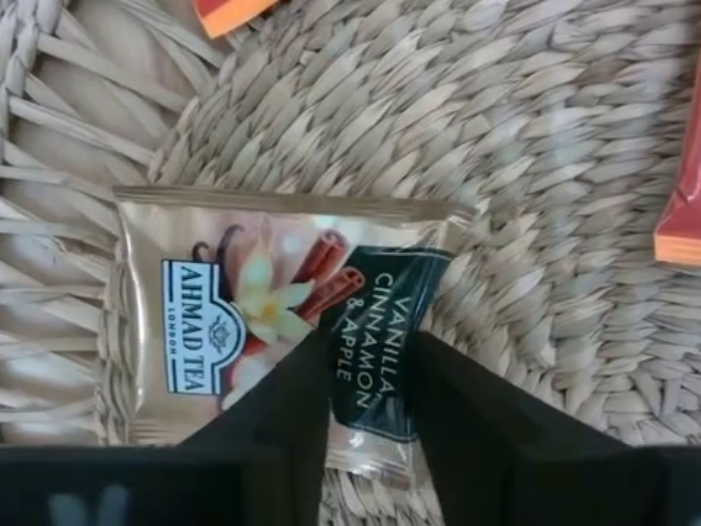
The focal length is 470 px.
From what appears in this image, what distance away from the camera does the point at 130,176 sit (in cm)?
10.4

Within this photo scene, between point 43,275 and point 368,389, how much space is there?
0.273ft

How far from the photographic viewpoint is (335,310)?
0.308 feet

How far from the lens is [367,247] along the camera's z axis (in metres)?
0.091

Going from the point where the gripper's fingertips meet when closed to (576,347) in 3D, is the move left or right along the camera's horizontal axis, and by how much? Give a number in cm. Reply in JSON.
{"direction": "right", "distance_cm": 4.3}

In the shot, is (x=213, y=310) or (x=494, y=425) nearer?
(x=494, y=425)

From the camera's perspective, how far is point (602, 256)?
0.327ft

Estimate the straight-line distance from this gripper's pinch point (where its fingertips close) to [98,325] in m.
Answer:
0.066

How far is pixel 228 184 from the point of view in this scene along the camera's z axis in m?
0.103

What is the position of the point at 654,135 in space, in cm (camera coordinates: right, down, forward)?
(5.9, -2.5, 9.5)

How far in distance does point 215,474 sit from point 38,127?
10.4cm

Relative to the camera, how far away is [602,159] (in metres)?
0.097

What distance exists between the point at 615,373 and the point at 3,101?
0.149 metres

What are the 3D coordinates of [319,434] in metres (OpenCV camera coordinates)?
(-0.005, 0.028, 0.078)

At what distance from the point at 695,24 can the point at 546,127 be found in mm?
31

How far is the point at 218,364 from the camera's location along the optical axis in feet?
0.325

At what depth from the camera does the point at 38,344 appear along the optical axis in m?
0.115

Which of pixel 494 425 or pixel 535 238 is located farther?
pixel 535 238

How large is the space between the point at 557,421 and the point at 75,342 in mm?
108

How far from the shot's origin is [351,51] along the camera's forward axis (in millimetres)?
96

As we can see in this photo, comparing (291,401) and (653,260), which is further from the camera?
(653,260)

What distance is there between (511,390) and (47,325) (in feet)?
0.354

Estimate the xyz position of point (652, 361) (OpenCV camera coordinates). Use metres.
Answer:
(0.063, 0.021, 0.103)

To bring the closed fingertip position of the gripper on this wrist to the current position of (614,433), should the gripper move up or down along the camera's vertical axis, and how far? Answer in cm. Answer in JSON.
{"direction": "down", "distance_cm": 1.8}

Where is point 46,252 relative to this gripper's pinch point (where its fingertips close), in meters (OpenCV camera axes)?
(-0.078, -0.022, 0.001)
